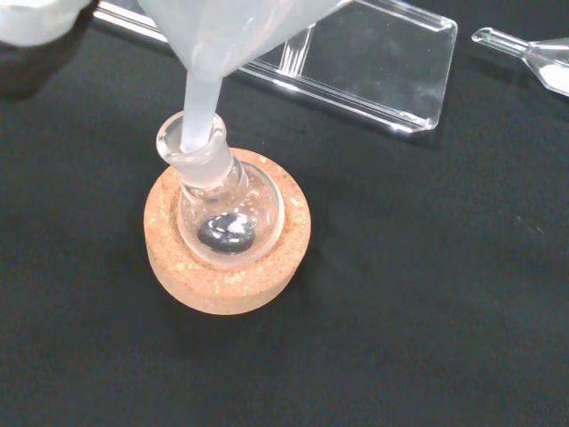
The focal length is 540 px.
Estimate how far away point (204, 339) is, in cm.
25.7
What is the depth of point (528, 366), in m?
0.282
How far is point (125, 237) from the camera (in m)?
0.271
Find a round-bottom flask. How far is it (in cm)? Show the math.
Position in the image: (229, 206)
Edges: (179, 197), (266, 174)
Size in the image = sqrt((266 - 179)**2 + (197 - 174)**2) = 90 px
True size ~ 4.1 cm
Distance from the camera = focal length * true size / size in the image = 540 * 4.1 / 90 = 24.6 cm
